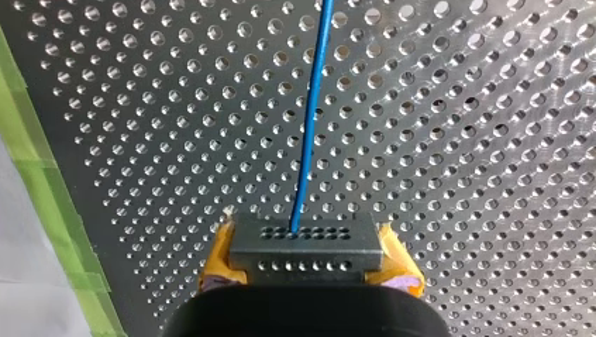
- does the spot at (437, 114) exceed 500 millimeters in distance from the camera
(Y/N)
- N
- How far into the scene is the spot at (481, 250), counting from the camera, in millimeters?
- 337 millimeters
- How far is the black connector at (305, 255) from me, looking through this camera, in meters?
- 0.110 meters
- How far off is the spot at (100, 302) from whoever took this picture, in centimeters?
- 44.0 centimeters
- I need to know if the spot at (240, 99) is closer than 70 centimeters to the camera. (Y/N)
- Y
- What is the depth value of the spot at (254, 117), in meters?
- 0.304 meters
